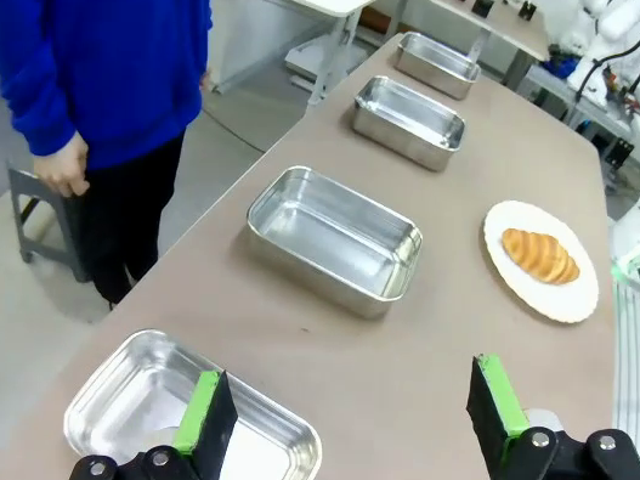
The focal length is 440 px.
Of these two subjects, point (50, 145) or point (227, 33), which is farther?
point (227, 33)

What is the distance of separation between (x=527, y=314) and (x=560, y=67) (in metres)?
1.750

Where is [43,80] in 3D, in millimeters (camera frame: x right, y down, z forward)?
(-368, -212, 479)

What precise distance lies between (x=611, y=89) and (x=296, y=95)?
179.1cm

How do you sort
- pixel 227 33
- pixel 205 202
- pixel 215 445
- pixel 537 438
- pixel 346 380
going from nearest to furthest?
pixel 537 438 < pixel 215 445 < pixel 346 380 < pixel 205 202 < pixel 227 33

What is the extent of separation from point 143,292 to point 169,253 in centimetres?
5.6

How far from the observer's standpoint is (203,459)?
0.107m

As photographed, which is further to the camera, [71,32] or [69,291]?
[69,291]

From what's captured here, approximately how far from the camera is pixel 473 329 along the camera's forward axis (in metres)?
0.501

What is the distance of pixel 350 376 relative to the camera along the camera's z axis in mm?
425

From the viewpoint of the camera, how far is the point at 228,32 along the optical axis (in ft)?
6.607

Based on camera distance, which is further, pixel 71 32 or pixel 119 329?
pixel 71 32

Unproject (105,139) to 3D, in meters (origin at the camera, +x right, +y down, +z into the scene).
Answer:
(-0.331, -0.156, 0.613)

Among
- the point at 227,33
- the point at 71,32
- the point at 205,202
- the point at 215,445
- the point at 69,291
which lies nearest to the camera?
the point at 215,445

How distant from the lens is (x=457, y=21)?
3.078m

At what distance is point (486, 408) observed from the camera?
0.114m

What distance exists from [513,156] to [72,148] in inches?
30.31

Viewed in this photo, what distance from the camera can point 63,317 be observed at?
1237 millimetres

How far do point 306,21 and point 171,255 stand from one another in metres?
2.764

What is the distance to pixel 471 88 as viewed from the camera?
3.058 feet

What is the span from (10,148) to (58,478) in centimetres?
179.0

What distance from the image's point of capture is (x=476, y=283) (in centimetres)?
54.9

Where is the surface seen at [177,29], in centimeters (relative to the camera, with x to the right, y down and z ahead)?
(-22.0, -32.6, 60.7)
